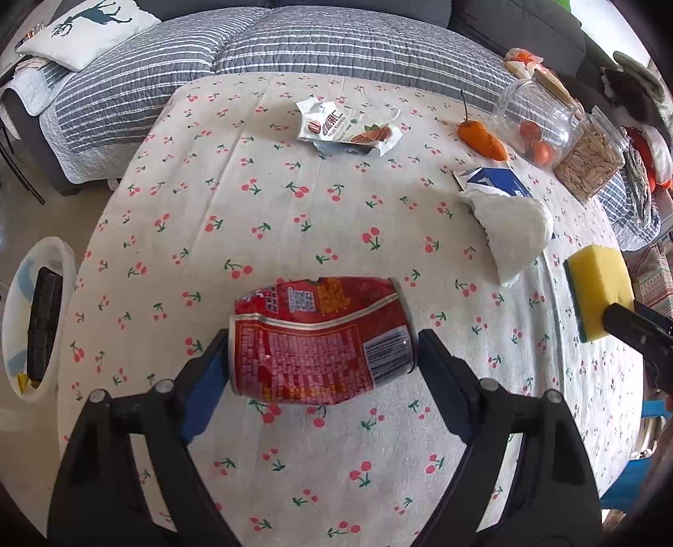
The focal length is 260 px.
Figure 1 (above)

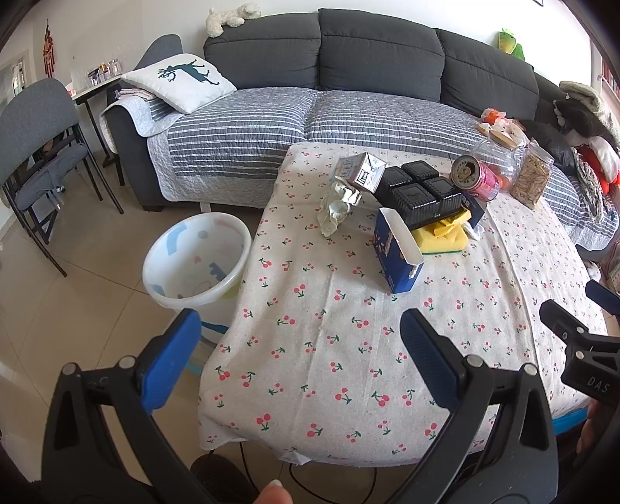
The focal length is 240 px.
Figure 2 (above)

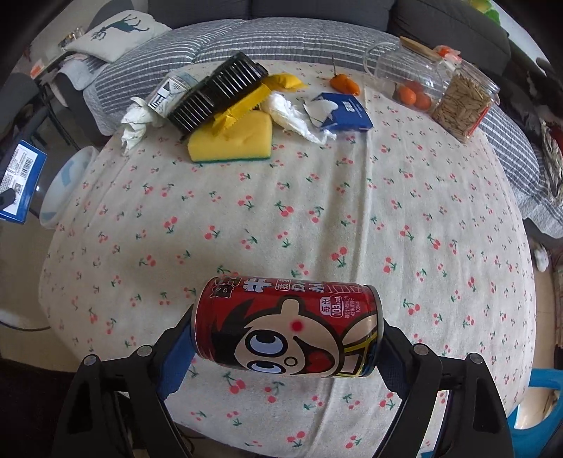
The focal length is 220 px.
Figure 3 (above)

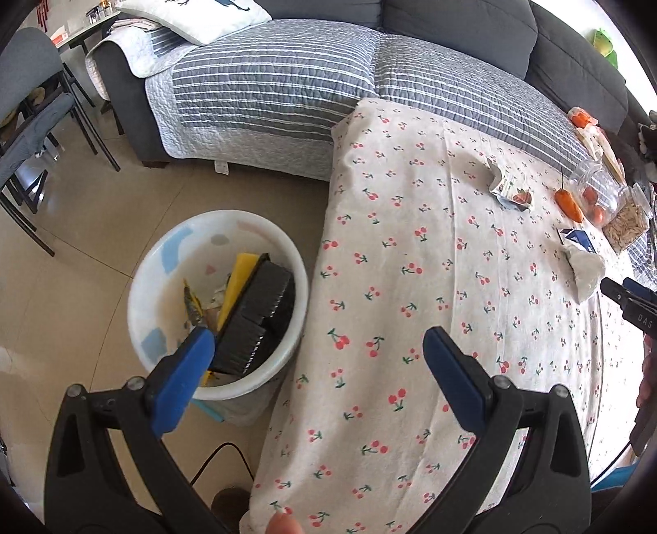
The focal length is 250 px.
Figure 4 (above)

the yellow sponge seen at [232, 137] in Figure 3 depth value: 0.192 metres
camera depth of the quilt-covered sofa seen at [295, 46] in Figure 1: 0.281 metres
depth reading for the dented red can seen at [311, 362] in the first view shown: 0.097 metres
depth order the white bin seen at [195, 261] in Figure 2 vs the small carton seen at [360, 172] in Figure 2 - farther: the white bin
